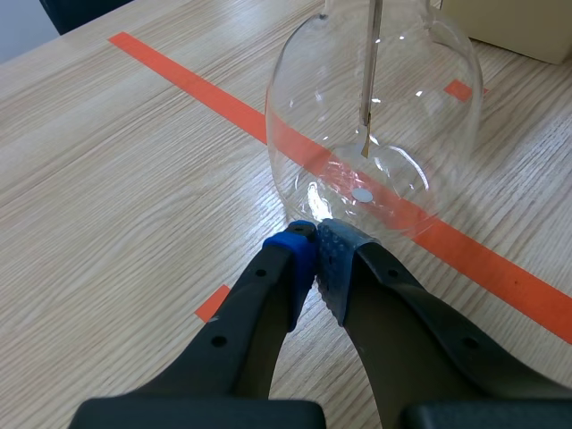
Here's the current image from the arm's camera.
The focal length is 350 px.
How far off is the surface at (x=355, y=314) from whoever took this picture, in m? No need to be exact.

About 0.11 m

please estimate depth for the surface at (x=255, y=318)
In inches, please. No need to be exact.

About 3 in

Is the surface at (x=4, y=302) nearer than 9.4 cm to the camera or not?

No

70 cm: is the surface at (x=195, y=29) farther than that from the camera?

No

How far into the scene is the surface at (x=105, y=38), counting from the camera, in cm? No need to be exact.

About 36 cm

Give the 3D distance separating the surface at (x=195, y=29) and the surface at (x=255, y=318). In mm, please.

About 355 mm

